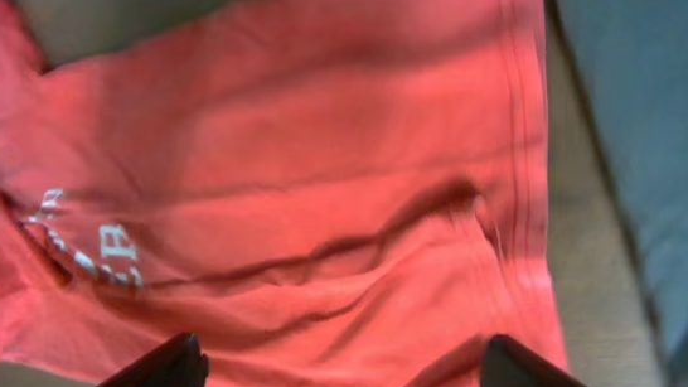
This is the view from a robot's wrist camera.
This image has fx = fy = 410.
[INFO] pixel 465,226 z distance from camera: 23.3 cm
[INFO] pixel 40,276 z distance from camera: 44.6 cm
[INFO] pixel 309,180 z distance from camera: 27.7 cm
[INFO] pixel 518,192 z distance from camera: 21.7 cm
